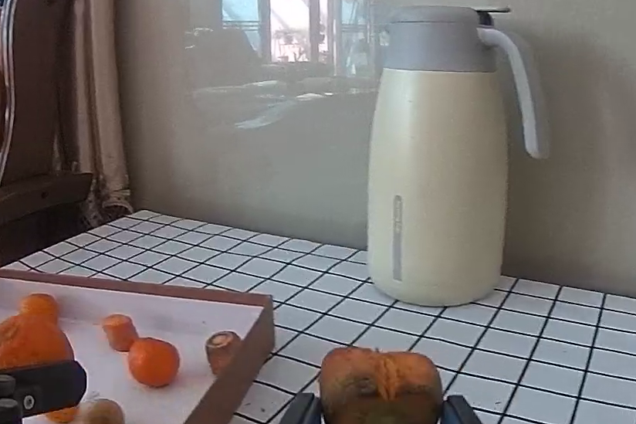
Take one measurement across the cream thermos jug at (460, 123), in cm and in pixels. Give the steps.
Actual span ≈ 26.7 cm
Edge pixels: (445, 304), (471, 8)
Span in pixels = √((471 − 445)² + (304 − 8)²) = 297 px
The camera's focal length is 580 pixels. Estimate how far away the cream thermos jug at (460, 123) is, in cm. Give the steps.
Depth = focal length × actual span / span in pixels = 580 × 26.7 / 297 = 52.1 cm
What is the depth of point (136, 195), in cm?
87.6
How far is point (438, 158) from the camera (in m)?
0.488
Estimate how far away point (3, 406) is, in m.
0.136
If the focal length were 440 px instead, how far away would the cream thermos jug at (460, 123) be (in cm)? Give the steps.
Depth = focal length × actual span / span in pixels = 440 × 26.7 / 297 = 39.6 cm
